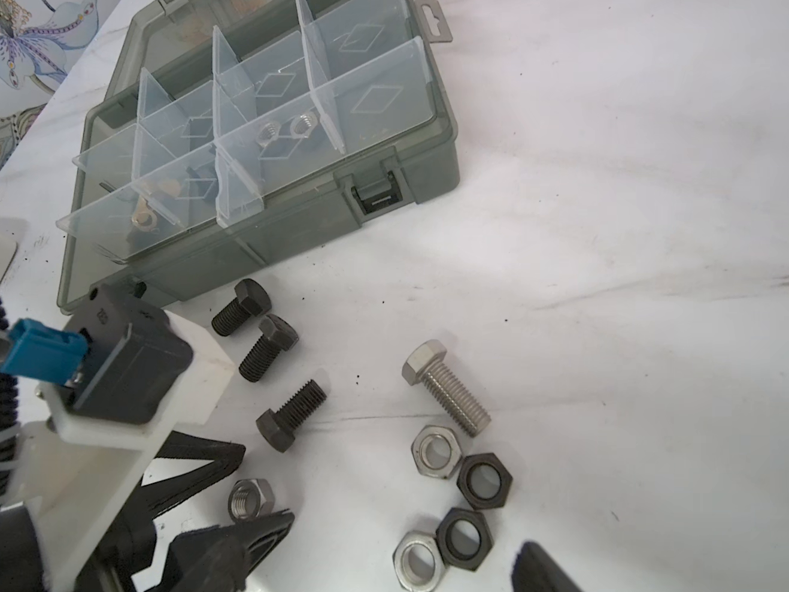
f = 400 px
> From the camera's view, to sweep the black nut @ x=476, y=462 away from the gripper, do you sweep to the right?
Yes
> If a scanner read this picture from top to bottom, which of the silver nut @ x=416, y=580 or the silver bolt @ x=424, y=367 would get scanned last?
The silver nut
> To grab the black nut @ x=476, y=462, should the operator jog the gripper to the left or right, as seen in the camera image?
Right
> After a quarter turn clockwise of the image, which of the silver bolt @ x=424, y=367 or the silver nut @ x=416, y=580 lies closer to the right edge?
The silver bolt
